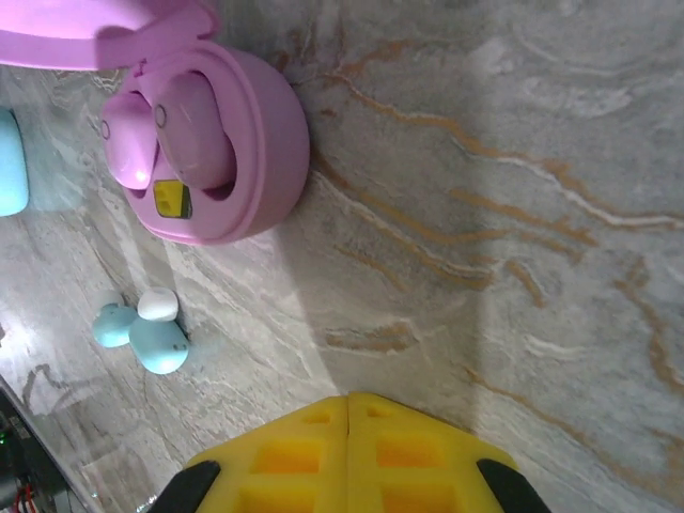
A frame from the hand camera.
1. Depth check: which is nearer the camera, the surface at (357, 470) or the surface at (398, 367)?
the surface at (357, 470)
2. Depth to the open pink case at (234, 183), please.
roughly 3.2 inches
3. If you measured from the camera, how much farther would the surface at (197, 381) be than the surface at (186, 191)?
roughly 2.2 inches
4. In this picture, how far from the camera is the surface at (297, 124)?
roughly 3.2 inches
5. closer one? the surface at (157, 336) / the surface at (315, 312)
the surface at (315, 312)
6. For the log: distance between the open pink case at (234, 183) and the surface at (297, 124)?
roughly 0.7 inches
